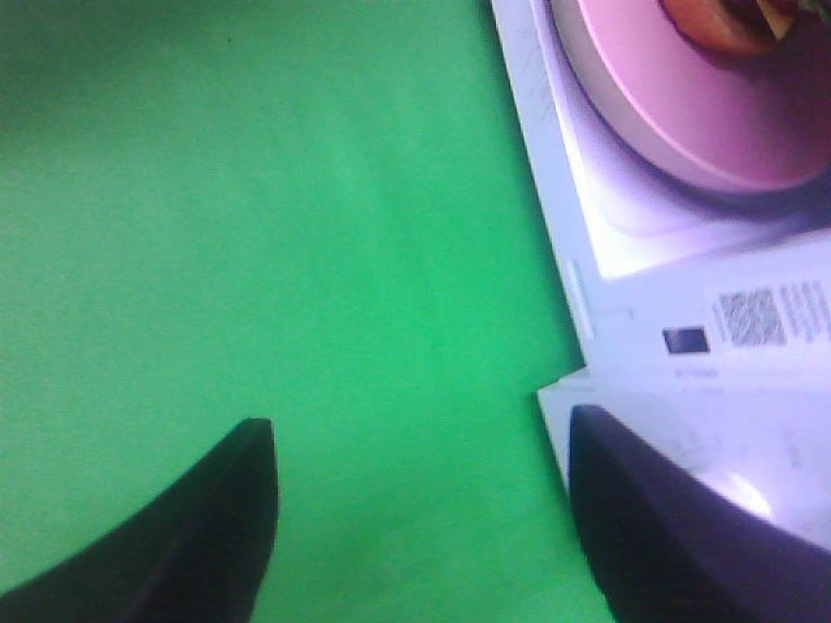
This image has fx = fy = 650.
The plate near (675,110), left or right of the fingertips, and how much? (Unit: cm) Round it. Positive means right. 13
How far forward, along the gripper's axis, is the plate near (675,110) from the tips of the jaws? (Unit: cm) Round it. 22
